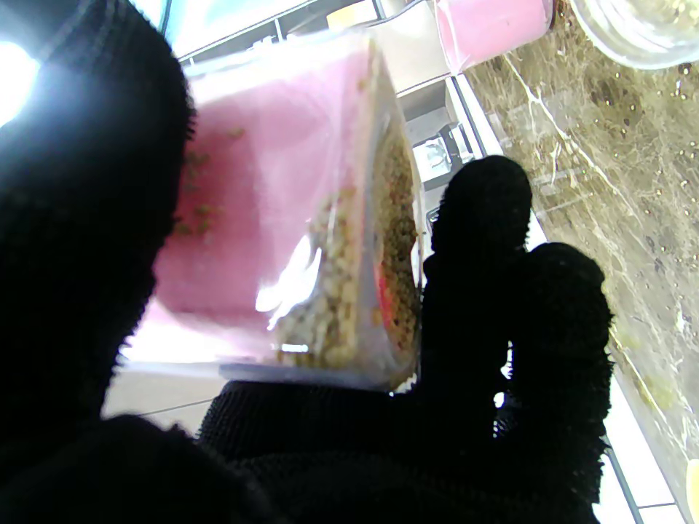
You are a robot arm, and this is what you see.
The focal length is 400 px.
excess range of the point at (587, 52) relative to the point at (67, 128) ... 24.7 cm
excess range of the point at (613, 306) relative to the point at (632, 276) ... 5.8 cm
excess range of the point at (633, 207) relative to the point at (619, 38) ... 19.9 cm
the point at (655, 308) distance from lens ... 33.4 cm
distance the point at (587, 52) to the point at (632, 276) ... 18.3 cm
